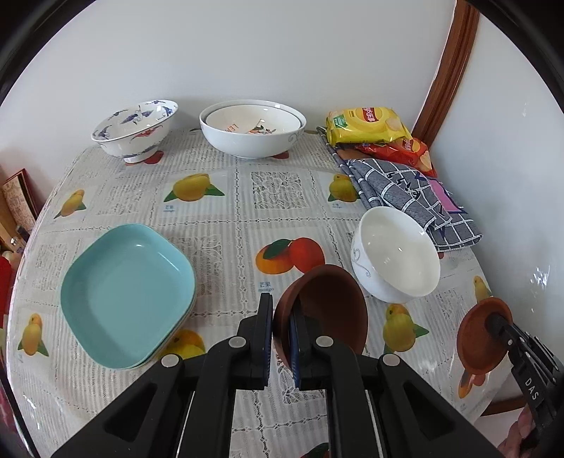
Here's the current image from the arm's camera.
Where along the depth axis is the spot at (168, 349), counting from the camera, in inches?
about 6.9 in

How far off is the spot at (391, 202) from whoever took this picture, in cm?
about 28.3 cm

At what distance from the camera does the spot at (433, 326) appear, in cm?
about 22.7 cm

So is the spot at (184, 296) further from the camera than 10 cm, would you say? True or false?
true

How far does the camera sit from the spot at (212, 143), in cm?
about 32.7 cm

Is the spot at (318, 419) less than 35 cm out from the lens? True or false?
true

